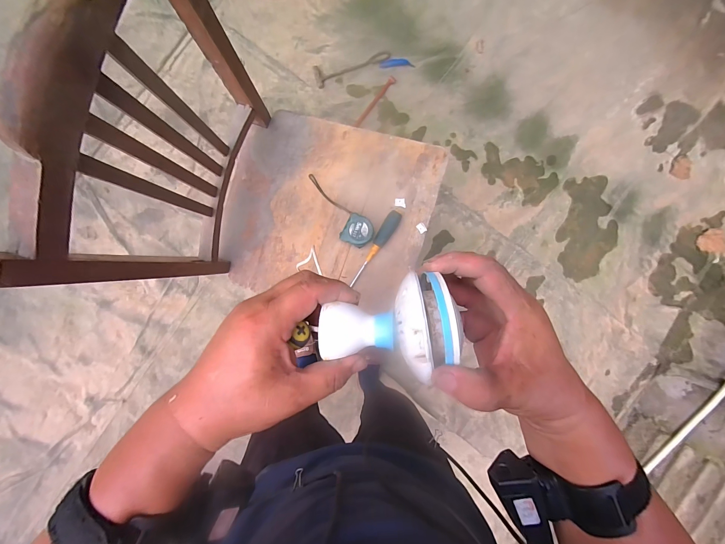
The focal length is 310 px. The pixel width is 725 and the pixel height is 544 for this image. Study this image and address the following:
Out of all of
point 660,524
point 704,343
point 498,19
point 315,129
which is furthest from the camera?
point 704,343

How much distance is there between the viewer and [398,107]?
116.1 cm

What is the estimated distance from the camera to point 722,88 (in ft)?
3.658

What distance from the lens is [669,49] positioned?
3.552 feet

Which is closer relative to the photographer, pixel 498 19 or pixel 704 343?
pixel 498 19

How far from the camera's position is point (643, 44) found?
108.2 cm

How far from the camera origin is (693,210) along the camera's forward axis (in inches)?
47.73

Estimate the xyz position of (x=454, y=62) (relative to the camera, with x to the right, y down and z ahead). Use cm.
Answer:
(34.6, -78.7, 115.0)

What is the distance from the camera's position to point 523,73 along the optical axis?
115.5cm

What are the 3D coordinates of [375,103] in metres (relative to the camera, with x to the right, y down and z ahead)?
(0.048, -0.619, 1.122)

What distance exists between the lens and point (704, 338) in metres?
1.218

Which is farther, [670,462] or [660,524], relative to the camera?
[670,462]

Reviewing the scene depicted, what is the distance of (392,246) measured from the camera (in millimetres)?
691

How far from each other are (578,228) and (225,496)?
4.623 feet

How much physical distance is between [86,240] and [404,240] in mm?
1114

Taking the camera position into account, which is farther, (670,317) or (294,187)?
(670,317)

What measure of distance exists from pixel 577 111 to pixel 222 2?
136.2 cm

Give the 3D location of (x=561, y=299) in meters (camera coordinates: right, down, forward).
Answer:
(0.805, 0.113, 1.233)

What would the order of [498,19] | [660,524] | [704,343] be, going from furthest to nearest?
[704,343], [498,19], [660,524]

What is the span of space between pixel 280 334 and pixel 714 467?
1.767 metres

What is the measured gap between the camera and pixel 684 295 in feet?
4.017

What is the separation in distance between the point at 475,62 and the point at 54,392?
1.918 metres

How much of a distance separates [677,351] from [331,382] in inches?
64.91
